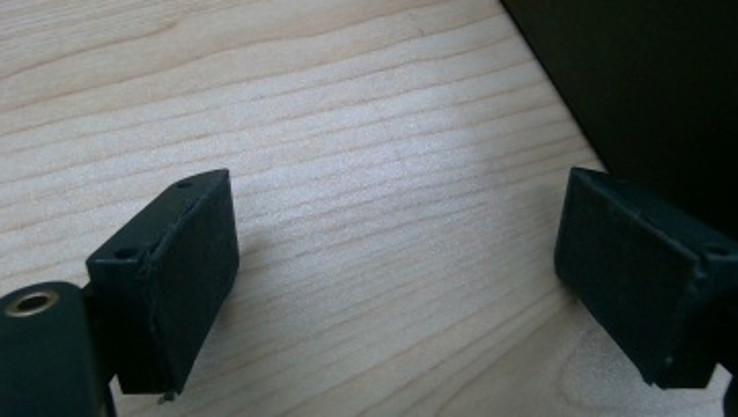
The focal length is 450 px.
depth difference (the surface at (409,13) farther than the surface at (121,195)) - 1.1 inches
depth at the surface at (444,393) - 3.6 inches
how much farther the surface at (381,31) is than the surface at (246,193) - 0.9 inches
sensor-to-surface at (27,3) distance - 5.4 inches
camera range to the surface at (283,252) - 4.1 inches
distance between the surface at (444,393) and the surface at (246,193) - 2.6 inches
